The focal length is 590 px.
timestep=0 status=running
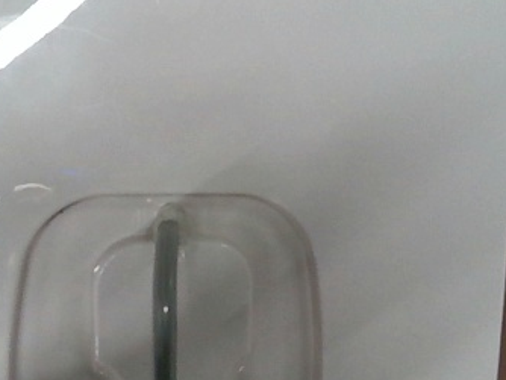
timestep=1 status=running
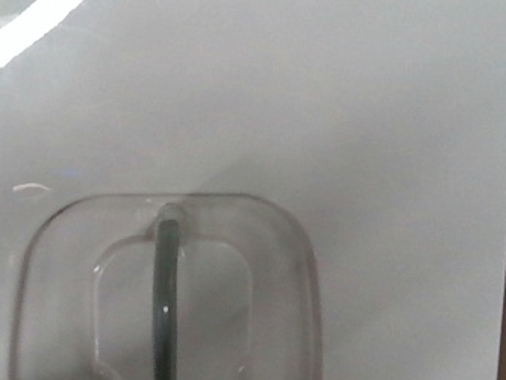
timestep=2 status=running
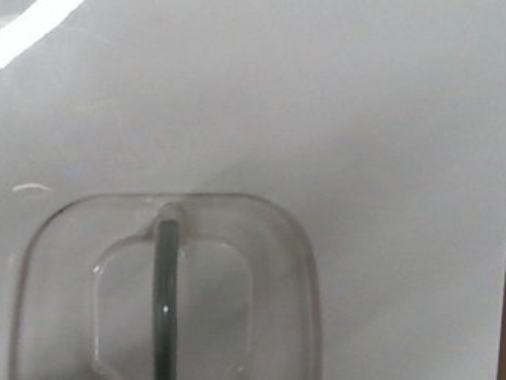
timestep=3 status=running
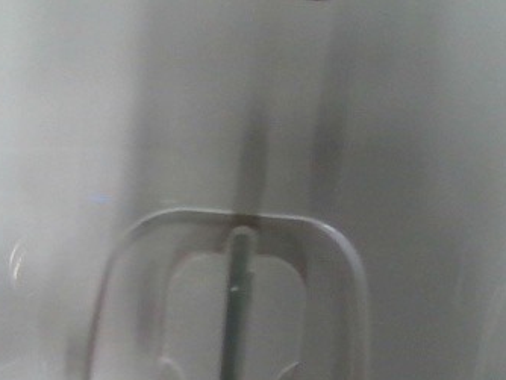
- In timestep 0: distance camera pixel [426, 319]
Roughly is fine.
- Roughly 19 cm.
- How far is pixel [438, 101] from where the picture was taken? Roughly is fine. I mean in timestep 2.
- Roughly 19 cm.
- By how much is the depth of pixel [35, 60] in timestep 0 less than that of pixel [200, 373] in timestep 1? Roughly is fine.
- 3 cm.
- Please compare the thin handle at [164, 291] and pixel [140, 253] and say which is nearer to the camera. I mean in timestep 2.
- The thin handle at [164, 291].
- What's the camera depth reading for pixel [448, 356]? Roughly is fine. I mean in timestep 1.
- Roughly 20 cm.
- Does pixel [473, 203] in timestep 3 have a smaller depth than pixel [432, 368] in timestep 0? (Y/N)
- N.
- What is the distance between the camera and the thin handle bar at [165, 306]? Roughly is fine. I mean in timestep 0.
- Roughly 15 cm.
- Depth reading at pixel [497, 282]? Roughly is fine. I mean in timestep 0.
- Roughly 19 cm.
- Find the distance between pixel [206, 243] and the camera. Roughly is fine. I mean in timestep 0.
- Roughly 18 cm.
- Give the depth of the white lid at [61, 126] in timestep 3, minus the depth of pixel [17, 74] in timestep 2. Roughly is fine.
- 3 cm.
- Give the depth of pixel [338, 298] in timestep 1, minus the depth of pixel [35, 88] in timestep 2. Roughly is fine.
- 3 cm.
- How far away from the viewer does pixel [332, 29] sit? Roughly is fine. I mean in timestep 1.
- Roughly 18 cm.
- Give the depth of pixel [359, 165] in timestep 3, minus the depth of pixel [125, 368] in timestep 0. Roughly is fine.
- 4 cm.
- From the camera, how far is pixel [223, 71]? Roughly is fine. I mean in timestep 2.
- Roughly 17 cm.
